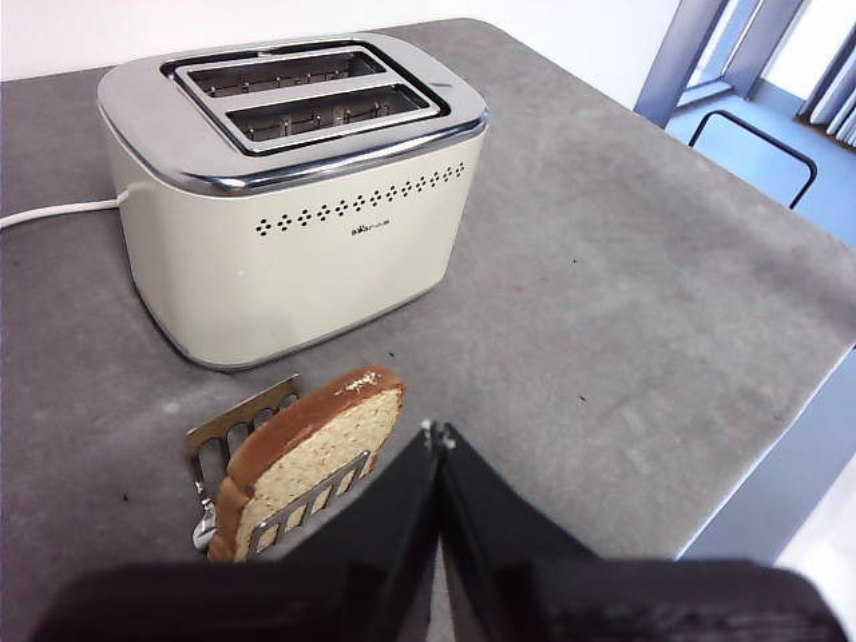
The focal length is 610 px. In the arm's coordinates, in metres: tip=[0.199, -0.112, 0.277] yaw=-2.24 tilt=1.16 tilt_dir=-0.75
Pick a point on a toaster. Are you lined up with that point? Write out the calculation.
Toaster: pixel (288, 201)
Spot straight below the gripper: below the image
Gap right in the image ≈ -0.071 m
Gap up in the image ≈ 0.231 m
Image right, in the arm's axes = (cos(yaw), sin(yaw)) = (cos(-2.24), sin(-2.24)) = (-0.620, -0.784)
Image up, in the arm's axes = (-sin(yaw), cos(yaw)) = (0.784, -0.620)
Move = gap right × image right + gap up × image up = -0.071 × (-0.620, -0.784) + 0.231 × (0.784, -0.620) = (0.225, -0.088) m
Goal = tip + move = (0.199, -0.112) + (0.225, -0.088) = (0.424, -0.200) m
Distance to move = √(0.225² + (-0.088)²) = 0.242 m
Lined up (within 0.02 m)? 0.242 ≥ 0.02, so no
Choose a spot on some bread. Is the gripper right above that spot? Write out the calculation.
Bread: pixel (314, 448)
Spot straight below the gripper: below the image
Gap right in the image ≈ -0.035 m
Gap up in the image ≈ 0.091 m
Image right, in the arm's axes = (cos(yaw), sin(yaw)) = (cos(-2.24), sin(-2.24)) = (-0.620, -0.784)
Image up, in the arm's axes = (-sin(yaw), cos(yaw)) = (0.784, -0.620)
Move = gap right × image right + gap up × image up = -0.035 × (-0.620, -0.784) + 0.091 × (0.784, -0.620) = (0.093, -0.029) m
Goal = tip + move = (0.199, -0.112) + (0.093, -0.029) = (0.292, -0.141) m
Distance to move = √(0.093² + (-0.029)²) = 0.097 m
Lined up (within 0.02 m)? 0.097 ≥ 0.02, so no
